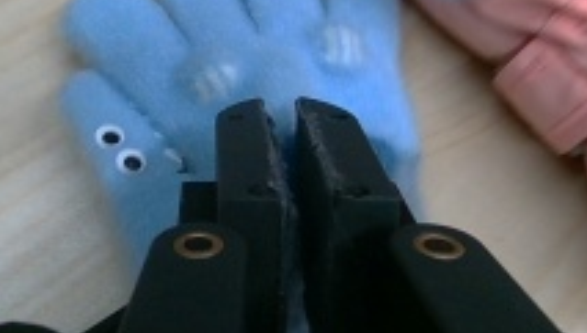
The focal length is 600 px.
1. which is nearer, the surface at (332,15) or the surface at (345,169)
It looks like the surface at (345,169) is nearer.
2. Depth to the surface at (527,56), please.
That's 127 mm.
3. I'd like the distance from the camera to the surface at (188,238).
It's 73 mm away.
